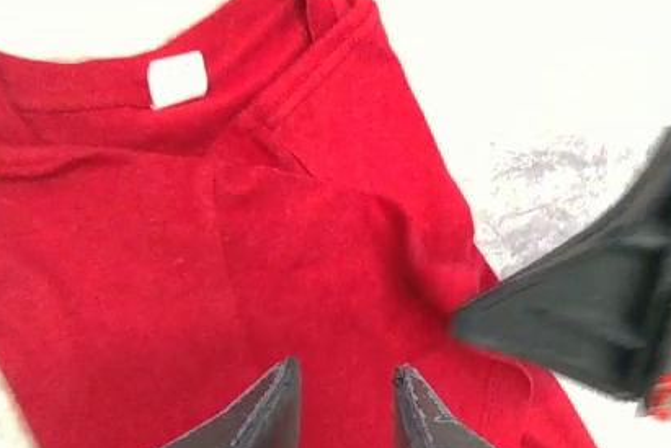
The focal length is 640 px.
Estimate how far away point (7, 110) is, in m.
0.252
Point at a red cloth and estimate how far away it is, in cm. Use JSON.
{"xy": [137, 257], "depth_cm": 26.8}
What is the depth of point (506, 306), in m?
0.262
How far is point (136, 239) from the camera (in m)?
0.268
